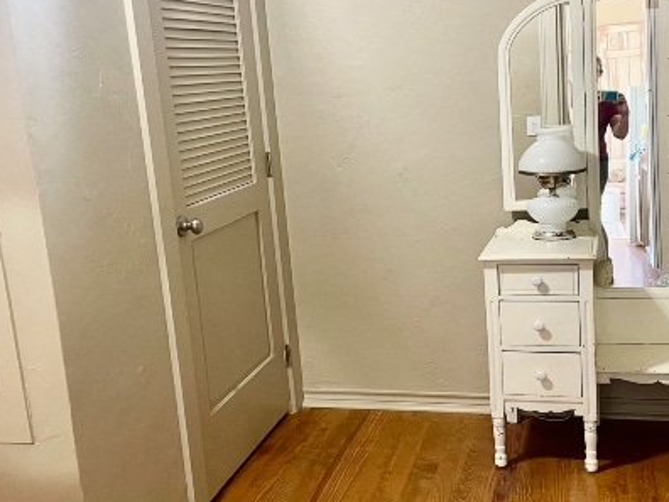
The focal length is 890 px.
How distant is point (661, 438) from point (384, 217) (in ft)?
4.03

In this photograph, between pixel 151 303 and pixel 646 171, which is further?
pixel 646 171

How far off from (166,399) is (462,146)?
4.51 feet

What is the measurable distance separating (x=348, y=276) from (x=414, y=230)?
314 mm

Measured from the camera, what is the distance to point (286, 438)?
325cm

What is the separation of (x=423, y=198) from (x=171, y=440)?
4.21ft

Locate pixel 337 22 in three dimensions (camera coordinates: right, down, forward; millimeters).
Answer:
(9, -814, 3186)

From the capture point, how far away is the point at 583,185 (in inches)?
118

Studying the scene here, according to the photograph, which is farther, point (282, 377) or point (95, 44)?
point (282, 377)

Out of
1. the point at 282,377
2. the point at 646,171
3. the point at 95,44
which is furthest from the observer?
the point at 282,377

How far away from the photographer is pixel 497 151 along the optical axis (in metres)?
3.10

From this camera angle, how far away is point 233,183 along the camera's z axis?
302 centimetres

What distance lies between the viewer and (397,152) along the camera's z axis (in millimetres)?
3219

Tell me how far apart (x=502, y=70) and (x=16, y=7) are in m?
1.64

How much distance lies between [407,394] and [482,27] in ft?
4.52

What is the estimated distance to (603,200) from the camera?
297 cm

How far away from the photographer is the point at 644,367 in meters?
2.79

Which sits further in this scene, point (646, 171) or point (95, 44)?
point (646, 171)

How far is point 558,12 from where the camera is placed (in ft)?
9.50

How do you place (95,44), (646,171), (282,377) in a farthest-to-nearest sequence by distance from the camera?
1. (282,377)
2. (646,171)
3. (95,44)

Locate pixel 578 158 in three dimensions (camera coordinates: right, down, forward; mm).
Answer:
(784, -299, 2860)

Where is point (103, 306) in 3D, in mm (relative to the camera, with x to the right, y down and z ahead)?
(-564, 136, 2186)

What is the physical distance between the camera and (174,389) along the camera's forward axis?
253 cm
